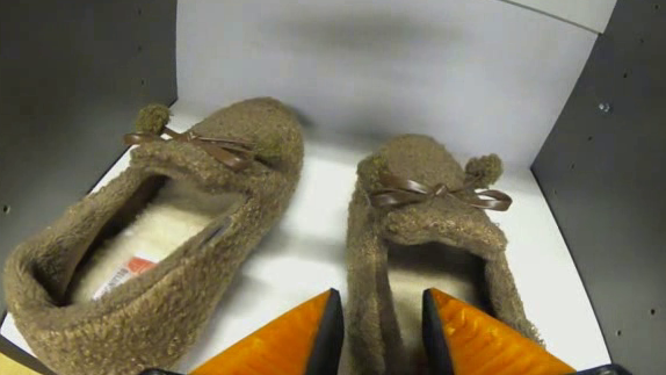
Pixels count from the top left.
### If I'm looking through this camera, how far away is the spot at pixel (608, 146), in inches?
8.6 in

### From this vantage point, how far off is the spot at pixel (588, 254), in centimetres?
22.4 cm

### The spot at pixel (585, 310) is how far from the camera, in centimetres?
20.6 cm

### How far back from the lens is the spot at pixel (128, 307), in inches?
4.1 in

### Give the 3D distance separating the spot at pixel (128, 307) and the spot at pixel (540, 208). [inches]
11.8 in

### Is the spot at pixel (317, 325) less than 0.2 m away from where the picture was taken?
Yes

